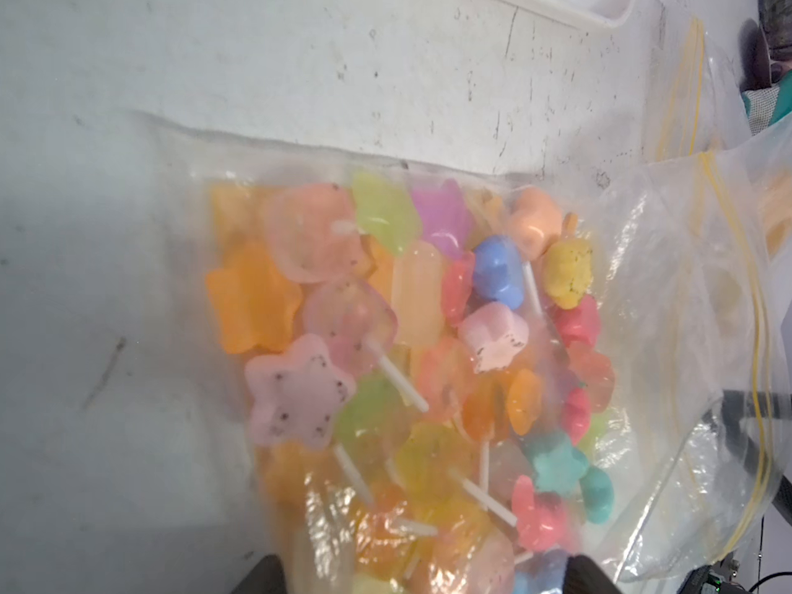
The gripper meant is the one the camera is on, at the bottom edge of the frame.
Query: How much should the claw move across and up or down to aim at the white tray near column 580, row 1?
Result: right: 2 in and up: 5 in
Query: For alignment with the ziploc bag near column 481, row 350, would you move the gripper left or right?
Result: right
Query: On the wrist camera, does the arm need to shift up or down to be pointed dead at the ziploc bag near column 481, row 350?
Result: up
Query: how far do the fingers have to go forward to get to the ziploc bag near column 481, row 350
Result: 2 in
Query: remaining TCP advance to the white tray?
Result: 6 in
